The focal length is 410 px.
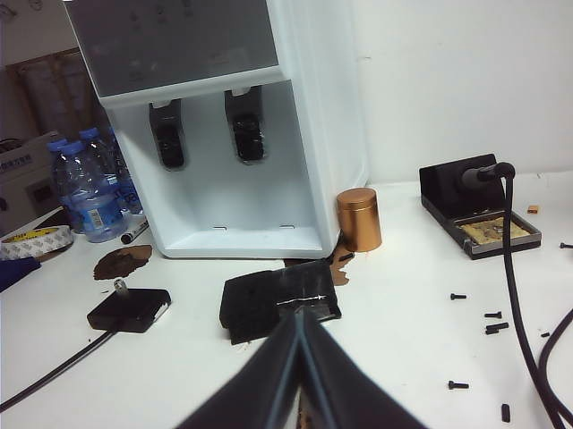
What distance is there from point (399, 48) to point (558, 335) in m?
0.412

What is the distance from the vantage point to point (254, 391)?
6.3 cm

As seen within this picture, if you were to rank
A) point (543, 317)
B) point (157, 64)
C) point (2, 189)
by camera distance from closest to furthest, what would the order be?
point (543, 317) < point (157, 64) < point (2, 189)

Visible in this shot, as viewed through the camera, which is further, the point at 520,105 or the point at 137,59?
the point at 520,105

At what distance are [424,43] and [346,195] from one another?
0.820ft

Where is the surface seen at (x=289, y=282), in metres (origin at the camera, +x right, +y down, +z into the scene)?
(-0.002, 0.067, 0.390)

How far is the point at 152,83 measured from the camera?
0.426 meters

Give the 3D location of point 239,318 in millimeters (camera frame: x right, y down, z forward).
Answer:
(-47, 94, 365)

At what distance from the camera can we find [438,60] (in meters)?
0.552

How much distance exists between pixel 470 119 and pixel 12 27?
1957 millimetres

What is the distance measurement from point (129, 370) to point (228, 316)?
100 mm

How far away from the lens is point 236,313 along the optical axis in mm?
367

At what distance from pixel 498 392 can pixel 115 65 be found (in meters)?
0.454

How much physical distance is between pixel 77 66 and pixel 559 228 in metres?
1.823

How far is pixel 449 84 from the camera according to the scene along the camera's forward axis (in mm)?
562

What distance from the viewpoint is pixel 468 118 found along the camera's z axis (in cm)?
57.5

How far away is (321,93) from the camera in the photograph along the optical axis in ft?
1.428

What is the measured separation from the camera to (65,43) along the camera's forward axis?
6.022 feet

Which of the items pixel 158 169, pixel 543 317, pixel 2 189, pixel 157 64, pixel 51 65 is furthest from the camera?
pixel 51 65

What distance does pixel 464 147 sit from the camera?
595 millimetres

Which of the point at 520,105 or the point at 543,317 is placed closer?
the point at 543,317

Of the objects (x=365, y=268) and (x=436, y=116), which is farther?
(x=436, y=116)

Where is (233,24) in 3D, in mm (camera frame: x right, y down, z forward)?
(-53, -172, 372)
